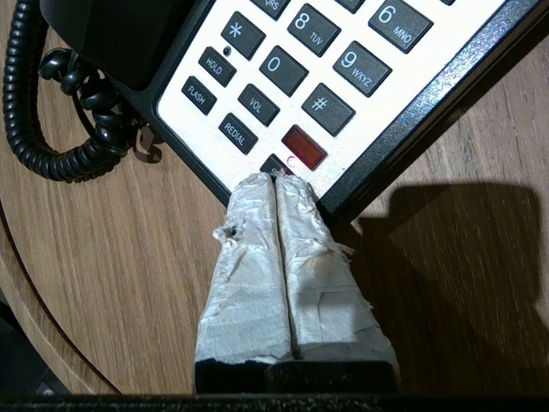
<question>I'd like the distance from the camera to the keys at (285, 69). [centimeters]</question>
<answer>12.0</answer>
<question>Looking at this photo, what's the depth of the reddish key at (303, 147)? [centimeters]</question>
<answer>12.1</answer>
<question>Is the spot at (424, 84) less than 5cm from the camera?</question>
<answer>Nope</answer>
<question>Estimate the depth separation of the spot at (150, 386) relative to the spot at (427, 36). [centimeters]</question>
<answer>8.5</answer>
<question>Any idea how far the keys at (285, 69) is from the reddish key at (303, 147)? [centimeters]</question>
<answer>2.6</answer>
<question>Along the viewing direction, how far away is the spot at (469, 340)? [centimeters]</question>
<answer>14.1</answer>
<question>How far does the camera sit from the spot at (12, 240)? [centimeters]</question>
<answer>22.3</answer>
<question>I need to know which is nearer the camera, the spot at (306, 371) or the spot at (429, 67).</question>
<answer>spot at (306, 371)</answer>
